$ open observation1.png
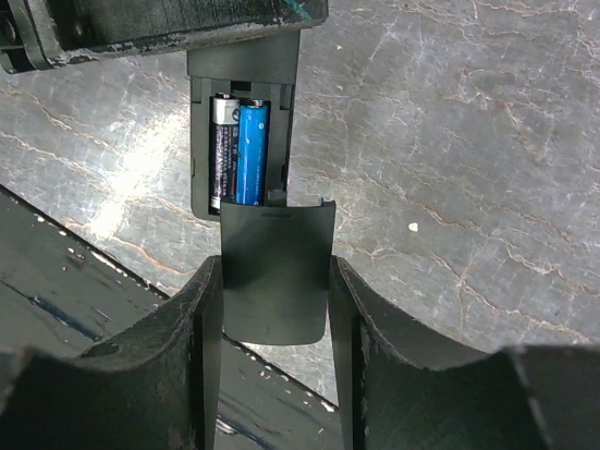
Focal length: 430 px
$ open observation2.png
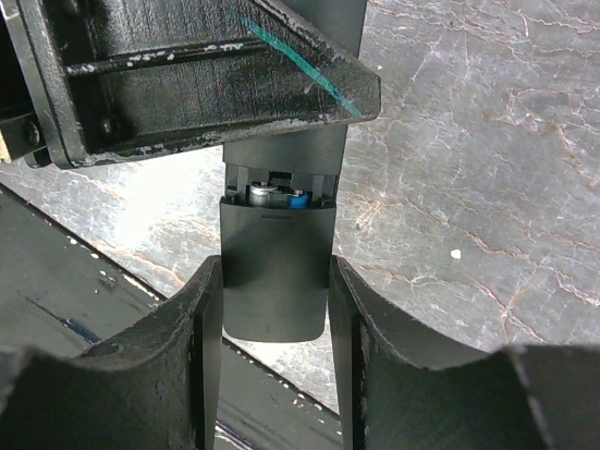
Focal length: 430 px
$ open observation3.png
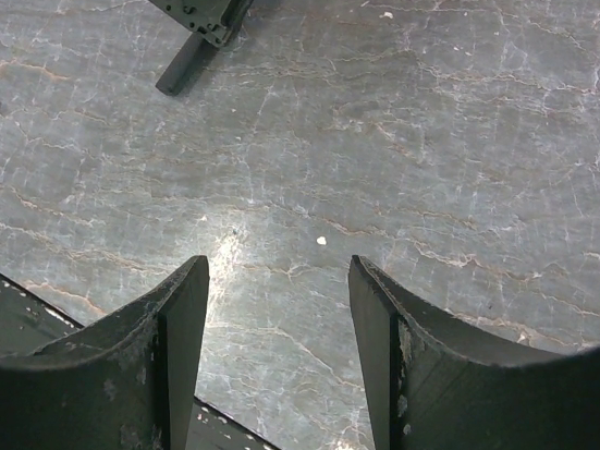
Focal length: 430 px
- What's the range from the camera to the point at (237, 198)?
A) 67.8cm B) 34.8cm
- B
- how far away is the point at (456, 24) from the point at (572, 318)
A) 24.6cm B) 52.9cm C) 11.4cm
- A
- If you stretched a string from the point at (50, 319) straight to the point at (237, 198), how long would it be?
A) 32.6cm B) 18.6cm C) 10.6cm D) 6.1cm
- B
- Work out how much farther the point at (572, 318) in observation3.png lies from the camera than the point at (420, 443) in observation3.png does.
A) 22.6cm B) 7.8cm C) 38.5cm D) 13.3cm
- A
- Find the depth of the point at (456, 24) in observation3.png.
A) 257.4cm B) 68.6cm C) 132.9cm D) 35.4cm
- D
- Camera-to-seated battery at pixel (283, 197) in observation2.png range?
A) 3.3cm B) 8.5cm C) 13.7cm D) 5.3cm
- C
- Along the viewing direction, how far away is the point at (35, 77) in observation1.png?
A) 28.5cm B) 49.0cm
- A
